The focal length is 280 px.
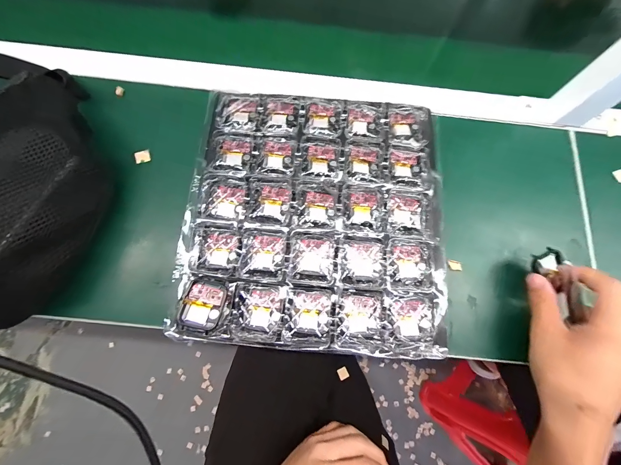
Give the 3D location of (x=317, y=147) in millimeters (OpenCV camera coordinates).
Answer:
(8, -100, 326)

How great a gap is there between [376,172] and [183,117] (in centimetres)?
29.7

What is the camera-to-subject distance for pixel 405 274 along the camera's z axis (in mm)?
284

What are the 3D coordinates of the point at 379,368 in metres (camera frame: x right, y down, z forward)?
(0.234, 0.463, 0.955)

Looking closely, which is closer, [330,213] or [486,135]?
[330,213]

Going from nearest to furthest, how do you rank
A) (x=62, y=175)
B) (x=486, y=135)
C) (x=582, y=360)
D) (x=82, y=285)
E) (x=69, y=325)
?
1. (x=582, y=360)
2. (x=62, y=175)
3. (x=82, y=285)
4. (x=486, y=135)
5. (x=69, y=325)

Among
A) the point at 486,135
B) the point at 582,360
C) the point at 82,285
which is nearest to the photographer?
the point at 582,360

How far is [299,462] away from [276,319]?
0.568 feet

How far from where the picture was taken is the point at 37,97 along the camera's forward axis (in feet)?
0.897

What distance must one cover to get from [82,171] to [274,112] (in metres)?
0.212

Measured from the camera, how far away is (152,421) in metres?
0.854

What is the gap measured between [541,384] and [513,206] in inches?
8.27

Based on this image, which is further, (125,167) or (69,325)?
(69,325)

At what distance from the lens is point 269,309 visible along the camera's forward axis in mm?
277

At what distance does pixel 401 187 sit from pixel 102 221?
334mm

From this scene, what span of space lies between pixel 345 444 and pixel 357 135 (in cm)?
34.9

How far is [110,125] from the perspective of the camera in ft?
1.086

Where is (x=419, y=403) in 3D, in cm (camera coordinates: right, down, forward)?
(36.2, 57.0, 93.2)

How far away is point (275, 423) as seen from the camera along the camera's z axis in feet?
1.299

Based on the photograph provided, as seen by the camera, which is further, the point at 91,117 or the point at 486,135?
the point at 486,135

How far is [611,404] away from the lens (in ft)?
0.754

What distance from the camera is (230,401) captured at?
1.323 ft

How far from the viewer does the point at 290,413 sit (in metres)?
0.399
